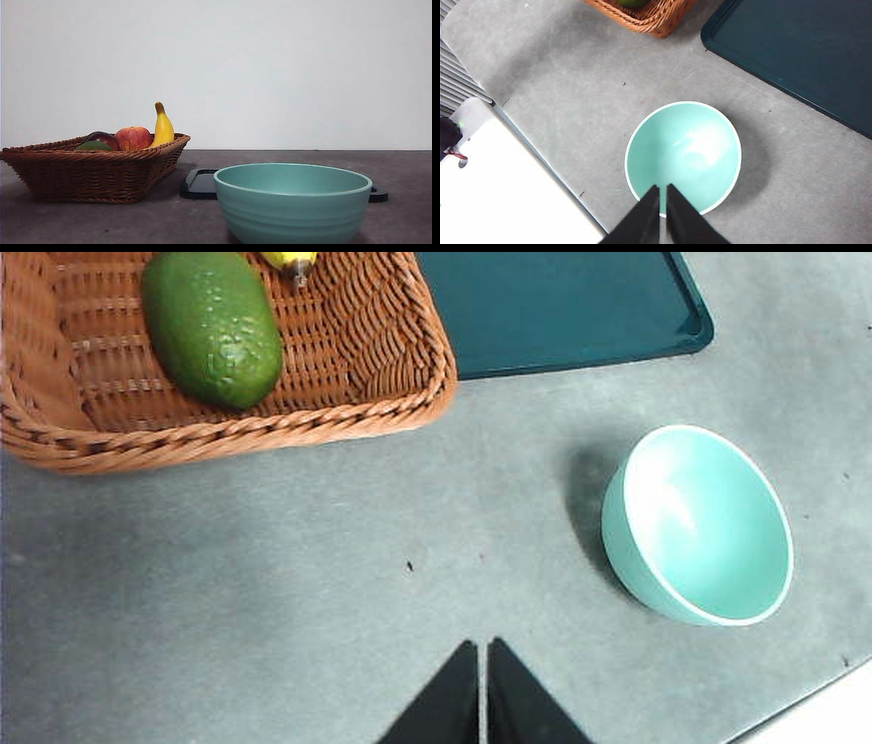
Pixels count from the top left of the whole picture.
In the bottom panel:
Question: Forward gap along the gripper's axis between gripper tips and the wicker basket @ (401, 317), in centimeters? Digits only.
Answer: 25.0

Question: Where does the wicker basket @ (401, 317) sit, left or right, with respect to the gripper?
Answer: left

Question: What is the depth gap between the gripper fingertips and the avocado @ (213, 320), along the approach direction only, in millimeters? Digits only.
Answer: 190

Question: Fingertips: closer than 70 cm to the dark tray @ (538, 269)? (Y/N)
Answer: Y

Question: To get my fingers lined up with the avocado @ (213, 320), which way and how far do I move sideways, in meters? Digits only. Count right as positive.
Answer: -0.116

